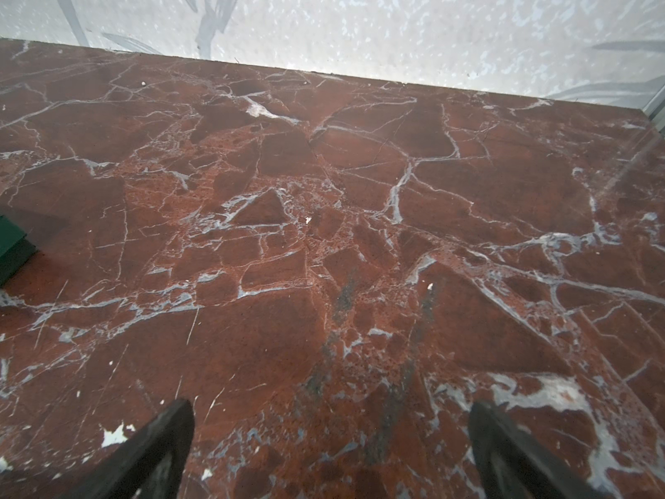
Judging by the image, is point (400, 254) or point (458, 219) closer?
point (400, 254)

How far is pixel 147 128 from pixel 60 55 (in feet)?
0.804

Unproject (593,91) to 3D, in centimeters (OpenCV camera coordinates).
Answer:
(33.0, -18.6, 36.2)

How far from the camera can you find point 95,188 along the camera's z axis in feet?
0.788

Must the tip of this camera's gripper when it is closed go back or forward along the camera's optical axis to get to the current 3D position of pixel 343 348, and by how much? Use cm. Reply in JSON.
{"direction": "forward", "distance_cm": 7.5}

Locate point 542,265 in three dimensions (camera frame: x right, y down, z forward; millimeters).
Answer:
(154, 11, 209)

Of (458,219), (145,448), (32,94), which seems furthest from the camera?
(32,94)

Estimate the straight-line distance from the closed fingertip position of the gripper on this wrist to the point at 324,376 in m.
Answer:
0.067

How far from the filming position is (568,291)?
19.7cm

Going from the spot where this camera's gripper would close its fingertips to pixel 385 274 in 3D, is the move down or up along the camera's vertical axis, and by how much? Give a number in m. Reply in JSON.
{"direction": "up", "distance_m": 0.034}

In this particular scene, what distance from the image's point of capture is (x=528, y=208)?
0.242 m

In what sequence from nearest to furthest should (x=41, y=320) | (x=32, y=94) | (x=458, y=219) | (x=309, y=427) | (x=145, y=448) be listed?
(x=145, y=448), (x=309, y=427), (x=41, y=320), (x=458, y=219), (x=32, y=94)

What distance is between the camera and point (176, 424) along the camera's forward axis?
0.278 ft

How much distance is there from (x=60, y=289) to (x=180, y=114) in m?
0.206

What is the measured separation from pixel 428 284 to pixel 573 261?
0.115m

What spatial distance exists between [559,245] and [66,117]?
0.489 metres

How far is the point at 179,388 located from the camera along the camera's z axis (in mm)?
154

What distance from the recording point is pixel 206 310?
0.180m

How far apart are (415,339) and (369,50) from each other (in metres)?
0.364

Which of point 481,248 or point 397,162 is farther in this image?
point 397,162

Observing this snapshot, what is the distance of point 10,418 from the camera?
143mm

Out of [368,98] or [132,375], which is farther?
[368,98]

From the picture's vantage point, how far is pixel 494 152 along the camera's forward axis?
0.938 ft

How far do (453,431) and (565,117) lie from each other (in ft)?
1.162

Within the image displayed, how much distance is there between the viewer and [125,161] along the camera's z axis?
0.261 m

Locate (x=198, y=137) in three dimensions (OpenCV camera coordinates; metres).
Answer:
(-0.138, -0.106, 0.285)

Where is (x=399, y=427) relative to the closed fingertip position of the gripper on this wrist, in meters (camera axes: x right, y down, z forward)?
(0.036, 0.036, 0.052)
